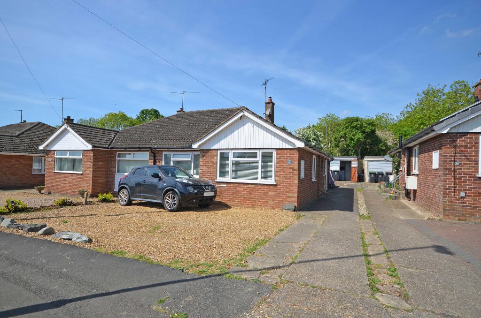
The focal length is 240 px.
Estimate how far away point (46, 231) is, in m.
5.18
